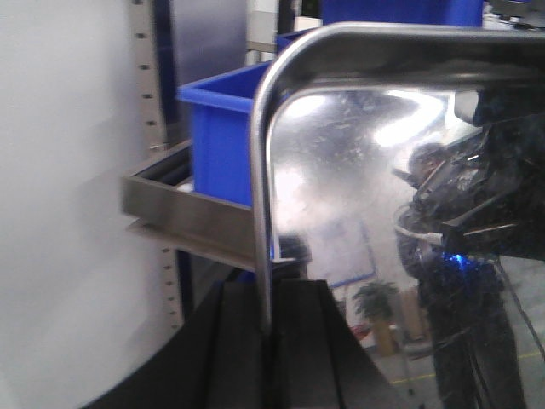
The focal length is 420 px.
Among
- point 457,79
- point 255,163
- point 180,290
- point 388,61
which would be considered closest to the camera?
point 255,163

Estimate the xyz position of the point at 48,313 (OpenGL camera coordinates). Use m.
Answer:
(-0.378, -0.226, -0.756)

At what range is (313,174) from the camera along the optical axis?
0.16m

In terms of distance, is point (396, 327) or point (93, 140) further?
point (93, 140)

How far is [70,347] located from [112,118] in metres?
0.45

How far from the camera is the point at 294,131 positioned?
0.517 feet

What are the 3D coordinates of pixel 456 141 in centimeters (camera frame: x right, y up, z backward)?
(7.8, 1.8, -16.9)

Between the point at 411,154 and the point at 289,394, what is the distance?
0.397 ft

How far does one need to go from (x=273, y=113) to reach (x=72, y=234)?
70.9cm

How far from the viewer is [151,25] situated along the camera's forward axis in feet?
2.41

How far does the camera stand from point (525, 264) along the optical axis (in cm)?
17.4

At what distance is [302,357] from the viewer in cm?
7.9

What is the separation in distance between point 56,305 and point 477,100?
0.79 m

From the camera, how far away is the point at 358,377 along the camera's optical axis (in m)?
0.07

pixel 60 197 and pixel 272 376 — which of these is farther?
pixel 60 197

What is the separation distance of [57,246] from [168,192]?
9.60 inches

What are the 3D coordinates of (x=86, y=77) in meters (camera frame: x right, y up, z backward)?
(-0.296, 0.182, -0.717)

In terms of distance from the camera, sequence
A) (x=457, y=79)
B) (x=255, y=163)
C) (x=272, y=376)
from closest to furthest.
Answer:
(x=272, y=376)
(x=255, y=163)
(x=457, y=79)

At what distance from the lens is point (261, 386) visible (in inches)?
3.02

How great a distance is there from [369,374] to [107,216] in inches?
32.14

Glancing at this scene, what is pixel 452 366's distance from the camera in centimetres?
17.0

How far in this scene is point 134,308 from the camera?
95.2 centimetres

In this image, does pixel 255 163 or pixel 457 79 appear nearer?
pixel 255 163
